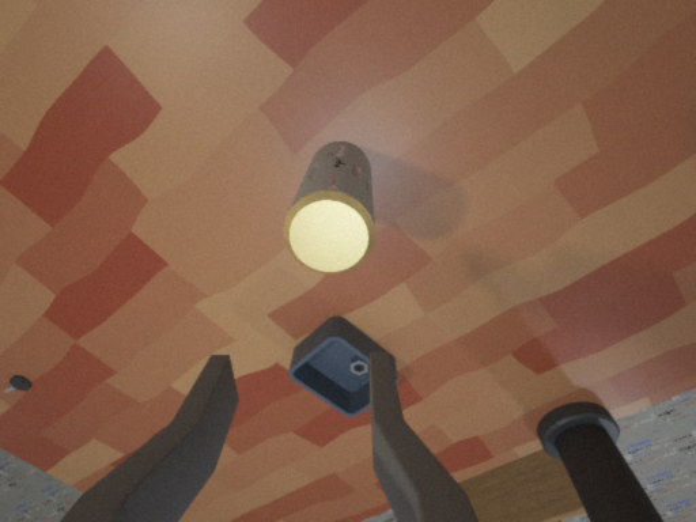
Q1. Compared with the point at x=389, y=518, is the nut at x=358, y=369 closer to the camera?
A1. yes

Q2. How long would a straight line from the key at x=18, y=384 to the can at x=333, y=211 be?
A2. 20.2 inches

Q3. How far is the nut at x=358, y=369 away from the tray at x=336, y=364?
A3. 1.0 inches

Q4. From the camera's point of view, how much farther is the tray at x=336, y=364 than the point at x=177, y=98?
A4. 5.2 inches

